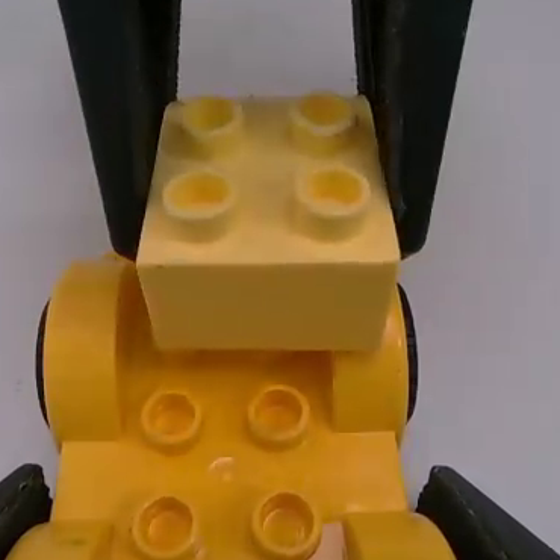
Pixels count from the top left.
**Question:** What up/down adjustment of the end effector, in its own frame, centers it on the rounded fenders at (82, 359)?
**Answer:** Shift 2.3 centimetres up.

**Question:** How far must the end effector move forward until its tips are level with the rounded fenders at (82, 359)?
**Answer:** Roughly 0.6 centimetres.

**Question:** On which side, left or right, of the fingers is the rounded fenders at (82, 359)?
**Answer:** I'd say left.

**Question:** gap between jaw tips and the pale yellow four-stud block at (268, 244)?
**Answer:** About 4.4 centimetres straight-line.

